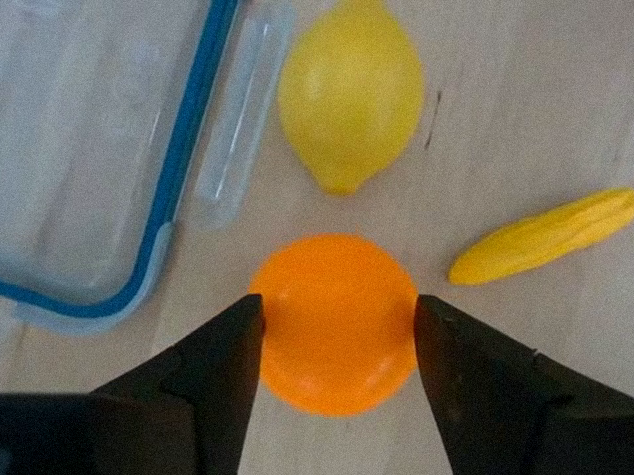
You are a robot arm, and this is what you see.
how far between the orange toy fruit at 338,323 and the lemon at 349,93 5.8 cm
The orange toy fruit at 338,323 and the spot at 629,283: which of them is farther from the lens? The spot at 629,283
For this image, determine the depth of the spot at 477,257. 14.1 cm
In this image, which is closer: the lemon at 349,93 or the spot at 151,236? The lemon at 349,93
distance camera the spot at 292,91 11.7 cm
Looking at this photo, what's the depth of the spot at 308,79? 11.4 cm
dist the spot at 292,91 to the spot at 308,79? 0.6 cm
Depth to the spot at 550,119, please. 15.1 cm
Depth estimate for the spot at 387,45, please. 11.6 cm
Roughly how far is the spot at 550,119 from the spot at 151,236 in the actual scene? 14.1 cm
